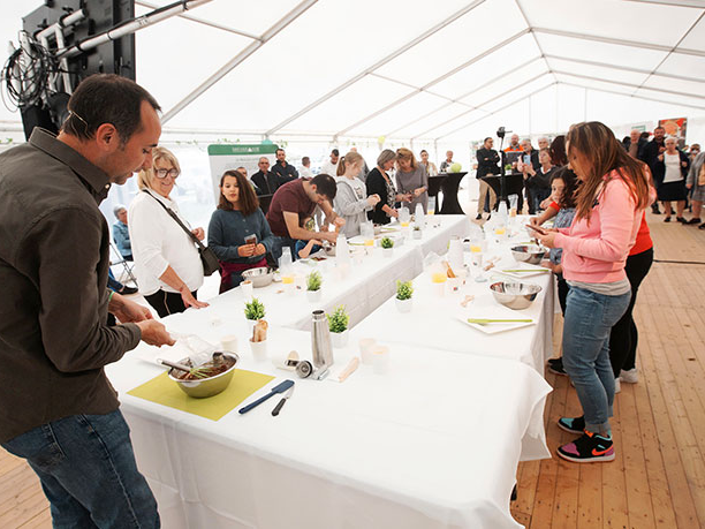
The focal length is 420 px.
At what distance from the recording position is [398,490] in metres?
0.95

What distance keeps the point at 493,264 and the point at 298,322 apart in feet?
4.72

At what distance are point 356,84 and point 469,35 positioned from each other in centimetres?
205

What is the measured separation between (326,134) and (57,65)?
7581 millimetres

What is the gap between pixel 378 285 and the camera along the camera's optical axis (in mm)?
2921

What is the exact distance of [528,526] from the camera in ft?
5.75

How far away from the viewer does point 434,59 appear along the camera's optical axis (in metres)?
7.61

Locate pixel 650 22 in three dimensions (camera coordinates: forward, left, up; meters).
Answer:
(5.93, -4.11, 3.34)

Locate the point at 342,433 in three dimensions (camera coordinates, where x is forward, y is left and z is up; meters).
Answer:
(1.15, 0.03, -0.46)

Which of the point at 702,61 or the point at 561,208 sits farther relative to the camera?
the point at 702,61

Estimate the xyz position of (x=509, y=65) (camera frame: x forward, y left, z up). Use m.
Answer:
(9.83, -3.62, 4.59)

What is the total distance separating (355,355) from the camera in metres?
1.60

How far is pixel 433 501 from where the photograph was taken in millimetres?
916

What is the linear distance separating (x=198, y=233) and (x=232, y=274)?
0.37m

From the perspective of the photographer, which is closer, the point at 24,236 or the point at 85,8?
the point at 24,236

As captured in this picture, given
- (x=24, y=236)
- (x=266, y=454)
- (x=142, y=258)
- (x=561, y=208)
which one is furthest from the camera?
(x=561, y=208)

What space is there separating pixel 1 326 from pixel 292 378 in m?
0.83

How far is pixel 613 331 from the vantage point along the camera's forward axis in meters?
2.37

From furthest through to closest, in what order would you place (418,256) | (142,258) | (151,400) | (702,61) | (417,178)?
(702,61), (417,178), (418,256), (142,258), (151,400)

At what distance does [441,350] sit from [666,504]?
1.24 metres

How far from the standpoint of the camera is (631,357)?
2.77m

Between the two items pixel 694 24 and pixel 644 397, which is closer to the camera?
pixel 644 397

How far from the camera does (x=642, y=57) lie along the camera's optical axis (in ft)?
25.6
